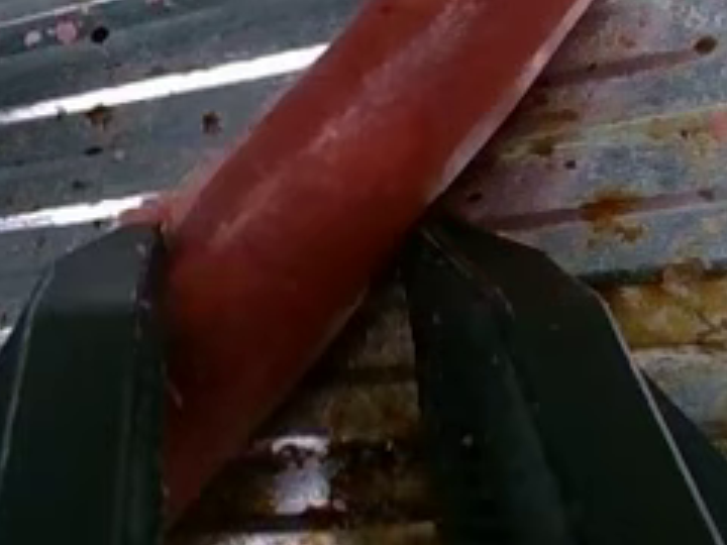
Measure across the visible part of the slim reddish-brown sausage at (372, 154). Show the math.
Actual size ≈ 1.4 cm
Endpoints: (291, 89), (431, 201)
Apparent size = √((431 − 291)² + (201 − 89)²) = 179 px
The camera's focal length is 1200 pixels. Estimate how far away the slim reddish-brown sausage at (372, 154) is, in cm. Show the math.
Distance = focal length × actual size / apparent size = 1200 × 1.4 / 179 = 9.4 cm
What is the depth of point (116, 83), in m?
0.125
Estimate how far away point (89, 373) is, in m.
0.074
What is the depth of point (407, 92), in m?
0.092
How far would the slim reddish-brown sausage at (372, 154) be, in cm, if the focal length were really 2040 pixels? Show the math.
Distance = focal length × actual size / apparent size = 2040 × 1.4 / 179 = 16.0 cm
